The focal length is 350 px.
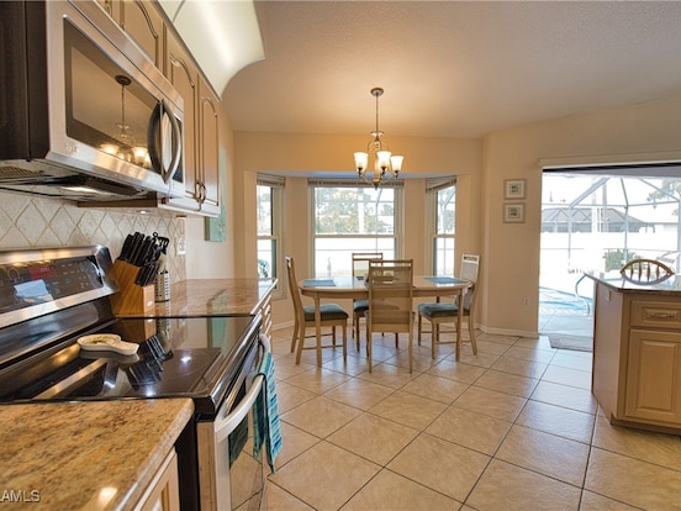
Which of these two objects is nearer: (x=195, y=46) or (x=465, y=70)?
(x=195, y=46)

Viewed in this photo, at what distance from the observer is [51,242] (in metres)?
1.29

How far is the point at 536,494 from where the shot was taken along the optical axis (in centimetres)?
164

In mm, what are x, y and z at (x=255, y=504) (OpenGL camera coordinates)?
(-288, -856, -1226)

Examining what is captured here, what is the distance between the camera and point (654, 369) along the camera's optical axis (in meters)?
2.05

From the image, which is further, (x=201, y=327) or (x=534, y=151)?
(x=534, y=151)

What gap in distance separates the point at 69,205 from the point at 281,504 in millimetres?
1559

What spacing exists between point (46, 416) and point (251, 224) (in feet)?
12.1

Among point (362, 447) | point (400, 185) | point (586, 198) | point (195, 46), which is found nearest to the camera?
point (362, 447)

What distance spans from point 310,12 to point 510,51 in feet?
4.91

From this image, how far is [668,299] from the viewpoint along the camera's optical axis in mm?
1997

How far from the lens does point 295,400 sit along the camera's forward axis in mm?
2625

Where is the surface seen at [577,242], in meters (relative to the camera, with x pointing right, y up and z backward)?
(4.13, 0.22, -5.98)

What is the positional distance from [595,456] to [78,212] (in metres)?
2.82

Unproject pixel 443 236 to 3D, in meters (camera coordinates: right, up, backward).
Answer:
(1.41, 0.26, -4.76)

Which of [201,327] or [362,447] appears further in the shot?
[362,447]

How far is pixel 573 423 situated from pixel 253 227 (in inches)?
141

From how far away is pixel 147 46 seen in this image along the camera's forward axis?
1335 millimetres

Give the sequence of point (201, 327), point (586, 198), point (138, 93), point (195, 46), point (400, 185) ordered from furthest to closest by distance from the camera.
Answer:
point (586, 198)
point (400, 185)
point (195, 46)
point (201, 327)
point (138, 93)

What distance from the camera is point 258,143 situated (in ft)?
13.8

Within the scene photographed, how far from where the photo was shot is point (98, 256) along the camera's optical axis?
1504 mm

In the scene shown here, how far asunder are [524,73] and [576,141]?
55.0 inches

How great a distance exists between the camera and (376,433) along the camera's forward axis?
7.13ft
